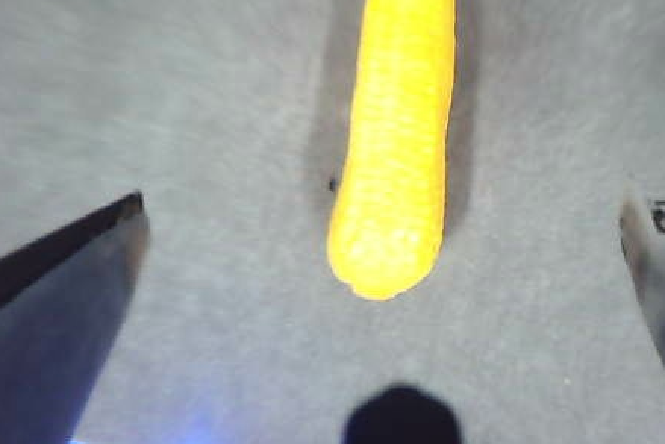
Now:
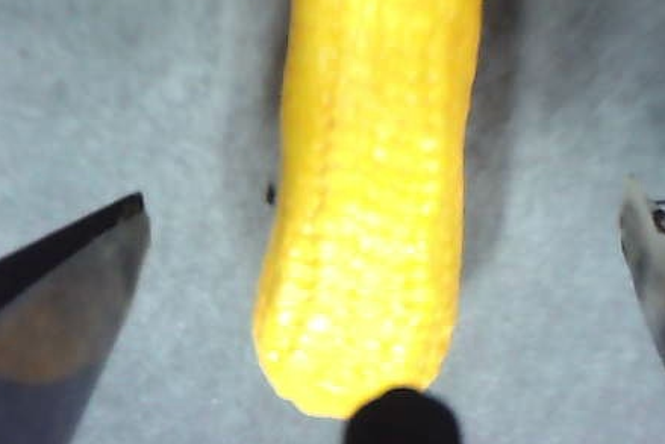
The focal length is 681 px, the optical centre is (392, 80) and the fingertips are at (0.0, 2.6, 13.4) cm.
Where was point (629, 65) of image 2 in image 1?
[534, 104]
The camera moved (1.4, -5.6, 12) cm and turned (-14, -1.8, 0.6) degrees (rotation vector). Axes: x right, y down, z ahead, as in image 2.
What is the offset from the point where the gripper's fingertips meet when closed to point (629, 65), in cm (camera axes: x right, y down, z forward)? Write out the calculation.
Same point in image 1: (534, 104)
Lens distortion: small
Corrected for the turn = (534, 104) rotated by (14, 1.8, -0.6) degrees = (559, -67)
Shift in y = -67 - 65 = -132 px
Pixels from centre = -67 - 80 = -147 px
Depth = (focal length · move down - pixels from centre · move ahead) / shift = (681 · (-5.6) - (-147) · 12) / (-132) = (-3813.6 - (-1764)) / (-132) = -2049.6 / (-132) = 15.5 cm
Right of the camera = (x - centre x) · depth / focal length = (629 - 392) · 15.5 / 681 = 5.4 cm
Down from the camera = (y - centre y) · depth / focal length = (65 - 80) · 15.5 / 681 = -0.3 cm
Offset = (right, down, depth) - fingertips = (5.4, -0.3, 15.5) - (0.0, 2.6, 13.4) = (5.4, -2.9, 2.1) cm
Between the fingers? no
